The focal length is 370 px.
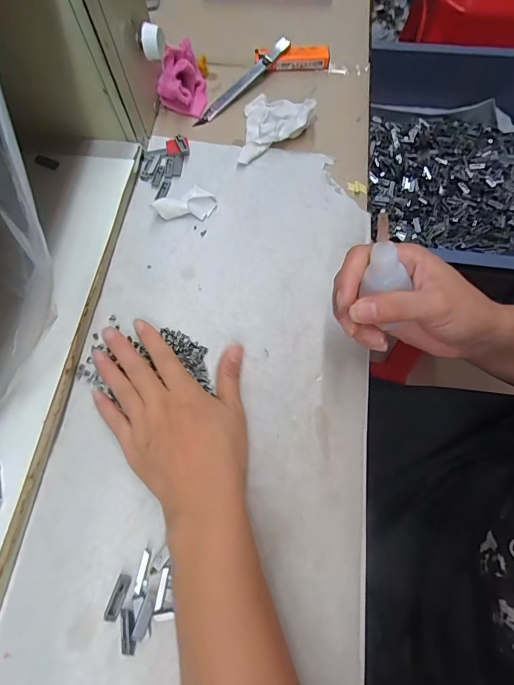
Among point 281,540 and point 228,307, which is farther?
point 228,307

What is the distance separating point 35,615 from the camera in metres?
0.24

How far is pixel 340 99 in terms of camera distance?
416 mm

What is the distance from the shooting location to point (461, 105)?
66.0cm

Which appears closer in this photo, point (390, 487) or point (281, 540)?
point (281, 540)

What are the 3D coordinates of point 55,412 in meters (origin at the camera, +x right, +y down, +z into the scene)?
(-0.145, 0.050, 0.268)

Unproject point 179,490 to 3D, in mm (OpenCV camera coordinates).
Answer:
(-45, 86, 217)

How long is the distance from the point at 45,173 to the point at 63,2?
13.1 cm

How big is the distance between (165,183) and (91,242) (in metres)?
0.09

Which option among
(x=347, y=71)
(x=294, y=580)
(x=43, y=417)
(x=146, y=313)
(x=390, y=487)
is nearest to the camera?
(x=294, y=580)

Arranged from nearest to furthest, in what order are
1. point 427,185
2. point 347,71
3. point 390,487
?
point 390,487
point 347,71
point 427,185

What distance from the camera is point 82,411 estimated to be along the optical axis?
28.2 cm

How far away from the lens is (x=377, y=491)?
1.125 feet

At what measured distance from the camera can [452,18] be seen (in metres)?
0.85

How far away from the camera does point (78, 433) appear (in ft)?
0.90

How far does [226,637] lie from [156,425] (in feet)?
0.41

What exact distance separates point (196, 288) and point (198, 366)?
0.07 m

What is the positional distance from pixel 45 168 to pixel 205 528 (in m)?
0.34

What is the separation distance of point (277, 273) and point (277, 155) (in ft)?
0.42

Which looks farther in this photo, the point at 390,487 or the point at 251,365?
the point at 390,487

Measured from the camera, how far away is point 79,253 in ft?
1.02

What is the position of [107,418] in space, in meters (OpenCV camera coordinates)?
(-0.109, 0.055, 0.272)

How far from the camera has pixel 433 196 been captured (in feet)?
2.02
